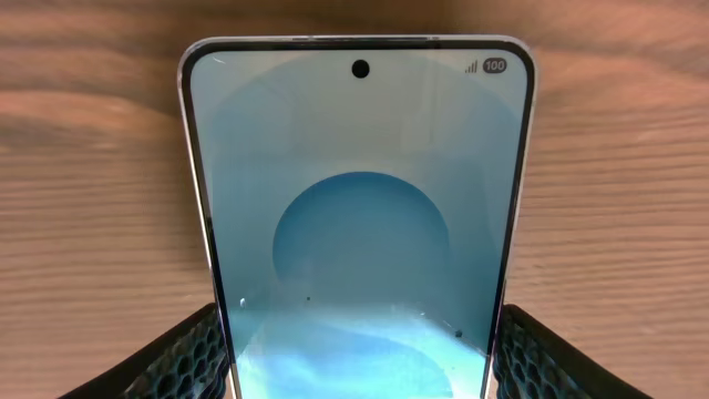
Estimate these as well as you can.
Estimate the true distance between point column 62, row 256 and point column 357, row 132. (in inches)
4.2in.
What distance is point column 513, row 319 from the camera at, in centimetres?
8.4cm.
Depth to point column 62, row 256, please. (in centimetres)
11.3cm.
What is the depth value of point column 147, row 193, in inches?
4.3in.
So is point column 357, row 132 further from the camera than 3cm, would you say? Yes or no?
Yes.
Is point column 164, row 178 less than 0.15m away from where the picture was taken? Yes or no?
Yes.
